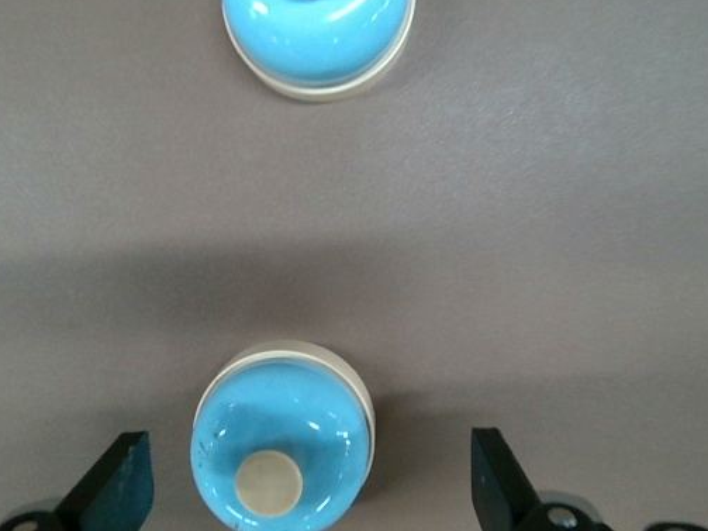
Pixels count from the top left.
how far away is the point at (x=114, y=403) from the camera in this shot 201 millimetres, roughly.
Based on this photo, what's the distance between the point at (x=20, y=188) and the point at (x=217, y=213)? About 73 millimetres, straight-line.
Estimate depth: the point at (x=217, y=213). Approximately 192 millimetres.
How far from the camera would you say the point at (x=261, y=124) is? Roughly 188 millimetres from the viewpoint.
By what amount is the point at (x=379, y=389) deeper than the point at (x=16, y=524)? Looks like 94 millimetres.
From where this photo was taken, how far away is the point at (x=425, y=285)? 193 millimetres.
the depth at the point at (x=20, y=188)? Estimated at 193 millimetres.
